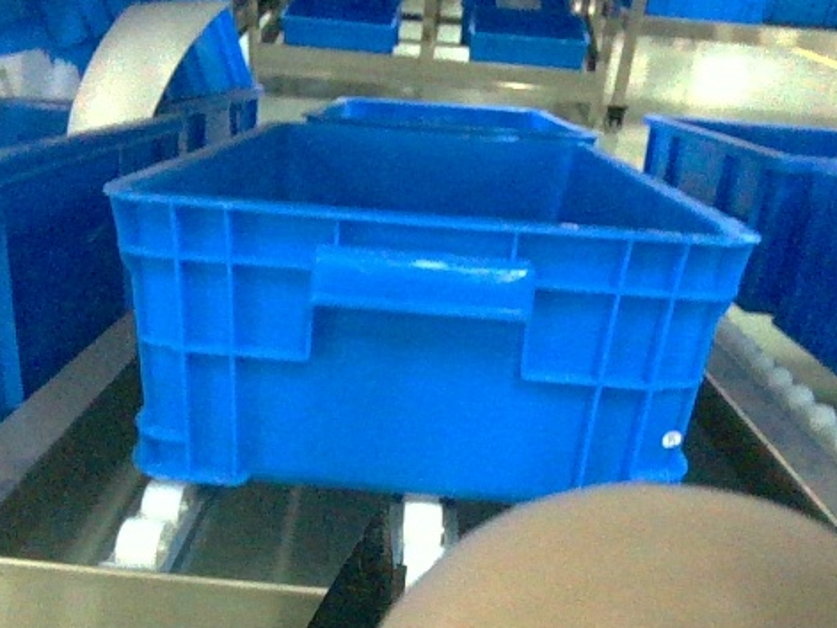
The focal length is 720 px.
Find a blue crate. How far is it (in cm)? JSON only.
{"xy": [388, 310], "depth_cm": 32.6}
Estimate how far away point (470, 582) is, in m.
0.086
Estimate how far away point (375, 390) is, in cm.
38.0
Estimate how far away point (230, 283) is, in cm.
35.2
